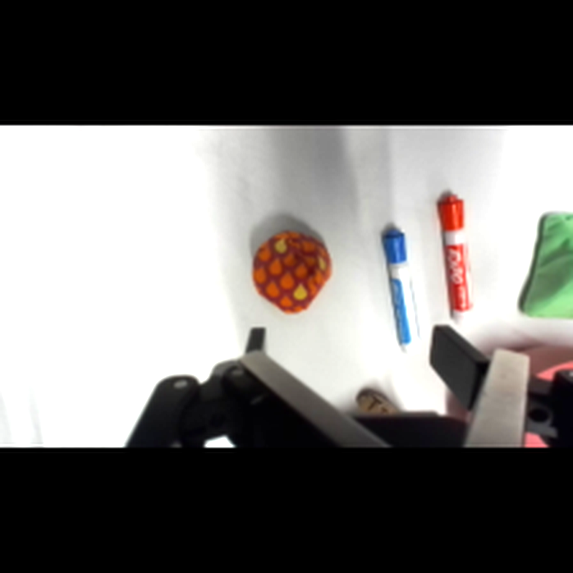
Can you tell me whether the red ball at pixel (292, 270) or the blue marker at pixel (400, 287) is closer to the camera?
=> The red ball is in front.
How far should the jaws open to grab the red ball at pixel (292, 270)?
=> Something like 6.0 cm.
